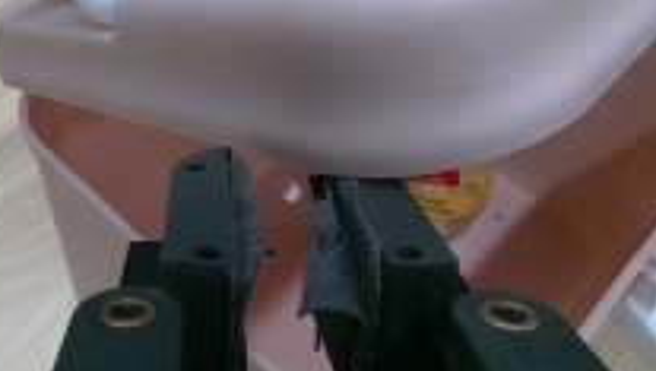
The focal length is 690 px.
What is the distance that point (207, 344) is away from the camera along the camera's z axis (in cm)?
7.6

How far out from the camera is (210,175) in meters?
0.096

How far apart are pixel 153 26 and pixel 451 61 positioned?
0.054m

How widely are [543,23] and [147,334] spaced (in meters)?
0.078

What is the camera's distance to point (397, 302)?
78 mm

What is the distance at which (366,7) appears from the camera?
8.7 cm

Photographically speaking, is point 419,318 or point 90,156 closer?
point 419,318

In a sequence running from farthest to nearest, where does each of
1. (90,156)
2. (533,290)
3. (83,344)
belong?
(533,290), (90,156), (83,344)

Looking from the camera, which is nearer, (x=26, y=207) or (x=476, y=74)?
(x=476, y=74)

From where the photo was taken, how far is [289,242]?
1.039 feet

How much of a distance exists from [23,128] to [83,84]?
5.0 cm

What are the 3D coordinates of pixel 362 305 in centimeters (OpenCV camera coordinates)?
(0.4, 1.4, 8.2)

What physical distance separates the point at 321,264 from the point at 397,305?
14 millimetres

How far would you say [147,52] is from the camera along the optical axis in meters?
0.120

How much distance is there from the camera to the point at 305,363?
28.4cm

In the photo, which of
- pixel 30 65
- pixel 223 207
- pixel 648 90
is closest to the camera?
pixel 223 207

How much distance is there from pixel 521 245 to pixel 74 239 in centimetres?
21.6

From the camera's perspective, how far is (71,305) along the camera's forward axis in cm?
28.5

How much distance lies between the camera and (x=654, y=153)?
30.5 cm

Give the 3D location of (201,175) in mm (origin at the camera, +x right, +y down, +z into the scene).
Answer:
(-18, -1, 96)

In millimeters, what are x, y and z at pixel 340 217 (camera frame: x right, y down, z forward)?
(1, 4, 93)

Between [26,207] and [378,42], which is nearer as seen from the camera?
[378,42]
